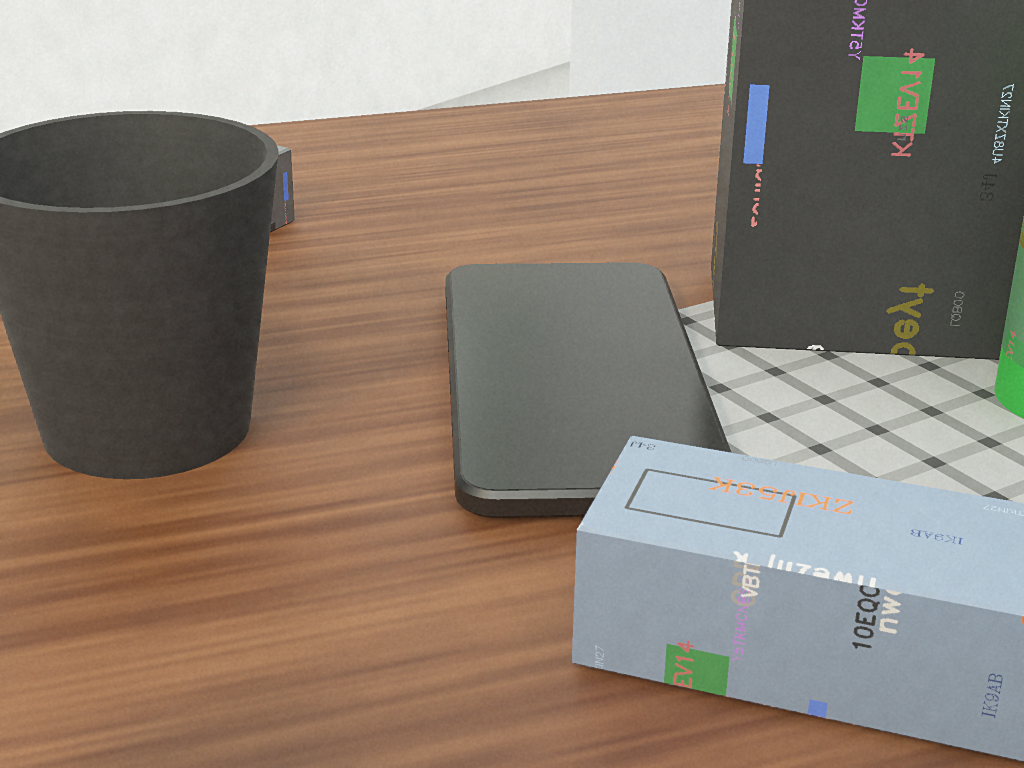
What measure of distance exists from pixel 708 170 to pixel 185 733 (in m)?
0.391

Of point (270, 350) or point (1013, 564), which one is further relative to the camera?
point (270, 350)

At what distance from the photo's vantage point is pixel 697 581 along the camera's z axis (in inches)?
12.58

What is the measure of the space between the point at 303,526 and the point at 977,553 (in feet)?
0.545

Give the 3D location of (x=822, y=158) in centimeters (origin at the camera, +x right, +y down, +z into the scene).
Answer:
(9.2, -6.7, 45.7)

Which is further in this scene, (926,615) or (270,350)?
(270,350)

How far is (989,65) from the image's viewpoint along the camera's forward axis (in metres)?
0.440

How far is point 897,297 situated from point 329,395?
0.577ft

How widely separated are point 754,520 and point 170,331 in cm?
15.6

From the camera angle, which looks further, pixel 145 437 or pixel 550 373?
pixel 550 373

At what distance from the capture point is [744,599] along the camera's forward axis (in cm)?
31.8

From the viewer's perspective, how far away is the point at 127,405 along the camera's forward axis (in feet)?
1.303

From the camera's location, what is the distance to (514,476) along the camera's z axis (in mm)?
397

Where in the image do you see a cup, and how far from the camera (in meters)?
[136,284], 0.377 meters

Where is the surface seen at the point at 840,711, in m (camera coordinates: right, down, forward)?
(0.068, 0.068, 0.322)

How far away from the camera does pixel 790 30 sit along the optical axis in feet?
1.446

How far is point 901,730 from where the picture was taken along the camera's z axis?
0.319 m

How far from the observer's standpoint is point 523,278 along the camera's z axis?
0.513 m
